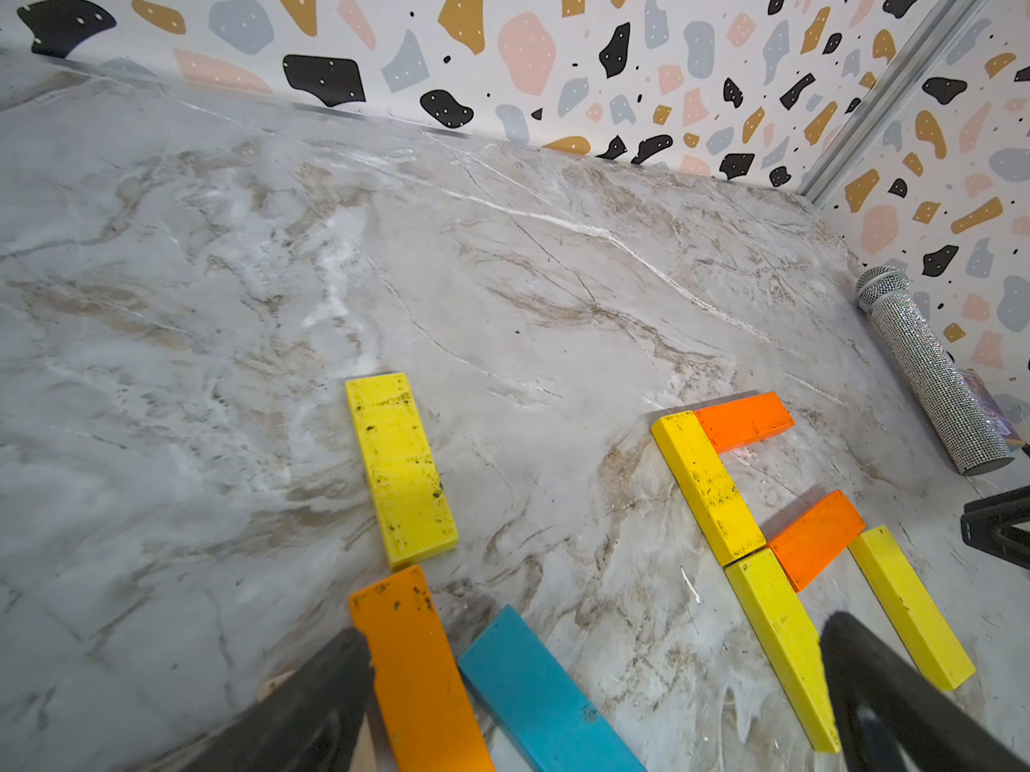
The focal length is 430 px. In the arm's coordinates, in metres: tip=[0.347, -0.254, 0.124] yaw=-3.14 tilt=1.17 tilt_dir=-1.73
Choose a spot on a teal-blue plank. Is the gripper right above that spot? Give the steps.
Teal-blue plank: at (550, 719)
Going straight down, the gripper lands at: (488, 700)
Offset right in the picture ≈ 0.025 m
Offset up in the picture ≈ -0.005 m
Picture right, in the arm's axes = (cos(yaw), sin(yaw)) = (cos(-3.14), sin(-3.14)) = (-1.000, -0.002)
Picture up, in the arm's axes = (-sin(yaw), cos(yaw)) = (0.002, -1.000)
Move = offset right × picture right + offset up × picture up = 0.025 × (-1.000, -0.002) + (-0.005) × (0.002, -1.000) = (-0.025, 0.005) m
Target = tip + move = (0.347, -0.254) + (-0.025, 0.005) = (0.322, -0.249) m
Length of the move = √((-0.025)² + 0.005²) = 0.025 m
Lined up (within 0.02 m)? 0.025 ≥ 0.02, so no
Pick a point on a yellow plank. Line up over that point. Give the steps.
Yellow plank: at (404, 480)
Going straight down, the gripper lands at: (488, 700)
Offset right in the picture ≈ -0.049 m
Offset up in the picture ≈ 0.077 m
Picture right, in the arm's axes = (cos(yaw), sin(yaw)) = (cos(-3.14), sin(-3.14)) = (-1.000, -0.002)
Picture up, in the arm's axes = (-sin(yaw), cos(yaw)) = (0.002, -1.000)
Move = offset right × picture right + offset up × picture up = -0.049 × (-1.000, -0.002) + 0.077 × (0.002, -1.000) = (0.049, -0.077) m
Target = tip + move = (0.347, -0.254) + (0.049, -0.077) = (0.396, -0.331) m
Length of the move = √(0.049² + (-0.077)²) = 0.091 m
Lined up before moving (within 0.02 m)? 0.091 ≥ 0.02, so no
